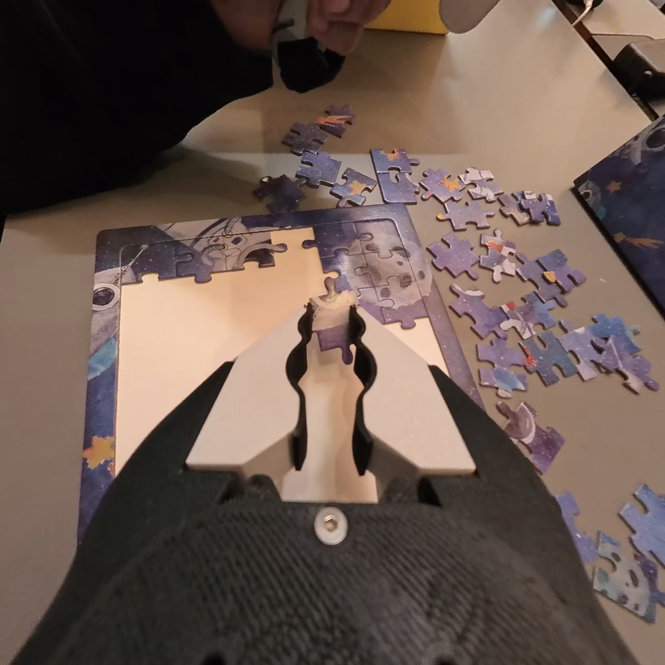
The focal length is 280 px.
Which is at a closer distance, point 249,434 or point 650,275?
point 249,434

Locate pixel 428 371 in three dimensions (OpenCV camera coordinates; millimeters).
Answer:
(31, 13, 91)

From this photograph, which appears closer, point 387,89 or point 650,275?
point 650,275

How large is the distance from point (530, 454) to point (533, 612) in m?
0.151

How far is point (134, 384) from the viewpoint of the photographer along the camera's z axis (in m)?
0.150

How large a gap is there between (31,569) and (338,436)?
0.144m

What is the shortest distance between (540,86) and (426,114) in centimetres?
15.4

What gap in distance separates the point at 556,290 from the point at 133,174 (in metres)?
0.316

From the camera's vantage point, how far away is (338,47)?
0.146 meters

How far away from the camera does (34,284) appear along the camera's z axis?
0.537 feet

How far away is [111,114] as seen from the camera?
15.6 cm

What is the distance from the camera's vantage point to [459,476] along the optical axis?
0.203 feet

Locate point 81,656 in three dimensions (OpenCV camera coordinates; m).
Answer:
(-0.033, 0.043, 0.037)

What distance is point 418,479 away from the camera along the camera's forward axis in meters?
0.063

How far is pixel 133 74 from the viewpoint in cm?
14.5

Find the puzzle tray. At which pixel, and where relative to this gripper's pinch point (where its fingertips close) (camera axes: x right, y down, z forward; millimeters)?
(108, 324), offset (-129, 10, 8)

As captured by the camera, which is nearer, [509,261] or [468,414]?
[468,414]

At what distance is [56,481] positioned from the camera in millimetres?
131
